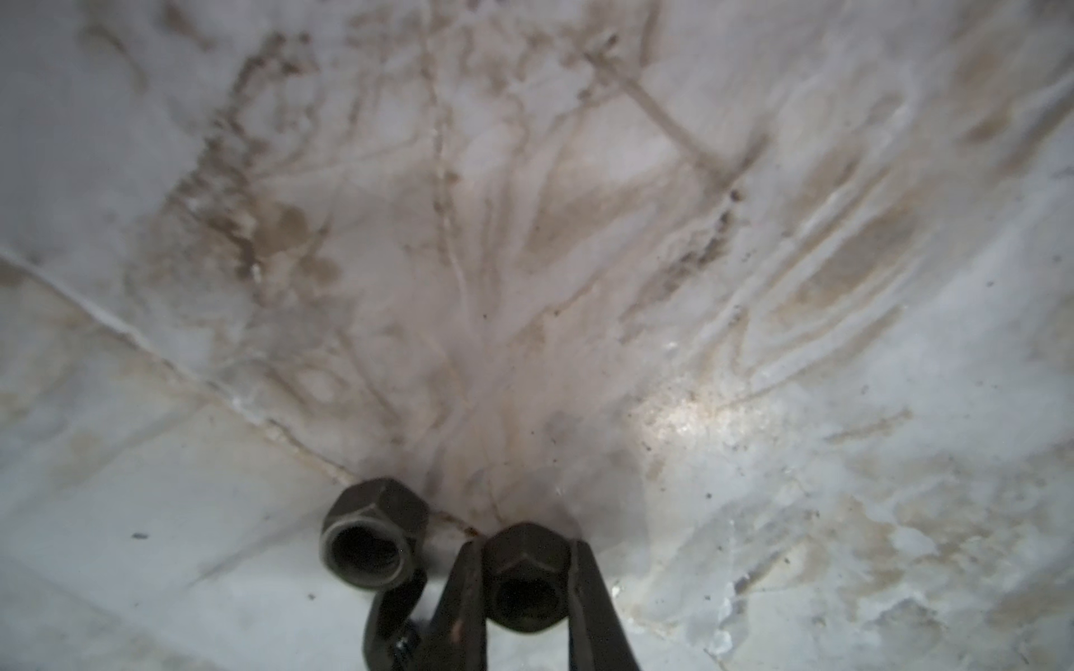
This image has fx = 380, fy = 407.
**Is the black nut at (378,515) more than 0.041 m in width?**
no

